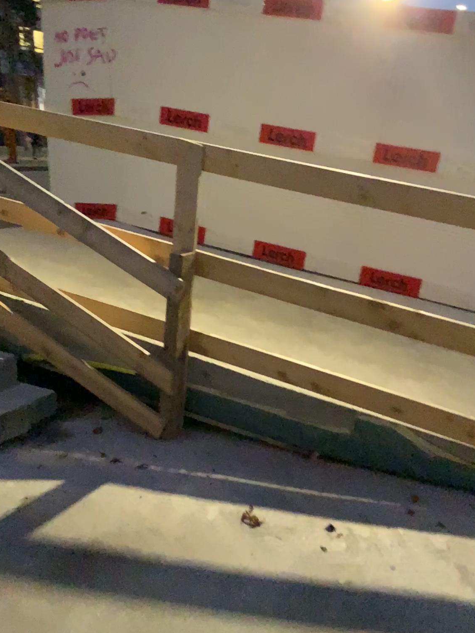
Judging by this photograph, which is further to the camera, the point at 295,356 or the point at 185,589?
the point at 295,356

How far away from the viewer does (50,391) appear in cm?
394

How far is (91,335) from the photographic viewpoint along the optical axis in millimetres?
3591

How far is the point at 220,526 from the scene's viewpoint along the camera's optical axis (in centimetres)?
273

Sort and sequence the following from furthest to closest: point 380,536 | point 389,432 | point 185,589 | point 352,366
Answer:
point 352,366
point 389,432
point 380,536
point 185,589

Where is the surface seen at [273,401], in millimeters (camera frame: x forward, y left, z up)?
(3372, -184, -431)

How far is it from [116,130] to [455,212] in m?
1.70

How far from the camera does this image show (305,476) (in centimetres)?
311

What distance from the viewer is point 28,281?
375cm

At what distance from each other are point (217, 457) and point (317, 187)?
4.56 feet

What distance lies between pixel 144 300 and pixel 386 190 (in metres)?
1.85

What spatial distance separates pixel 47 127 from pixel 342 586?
266 centimetres

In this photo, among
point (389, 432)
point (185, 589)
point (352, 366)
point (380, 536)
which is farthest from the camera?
point (352, 366)

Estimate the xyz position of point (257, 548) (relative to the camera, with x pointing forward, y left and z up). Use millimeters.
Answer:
(2592, -80, -916)

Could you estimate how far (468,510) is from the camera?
2846mm

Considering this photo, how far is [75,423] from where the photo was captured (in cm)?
373

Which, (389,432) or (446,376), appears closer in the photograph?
(389,432)

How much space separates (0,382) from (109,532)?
1443 millimetres

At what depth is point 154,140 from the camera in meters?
3.30

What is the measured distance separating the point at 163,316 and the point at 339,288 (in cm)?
96

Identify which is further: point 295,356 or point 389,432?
point 295,356

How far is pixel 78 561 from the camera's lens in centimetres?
249

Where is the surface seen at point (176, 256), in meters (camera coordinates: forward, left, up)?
(3.38, 0.31, 0.30)
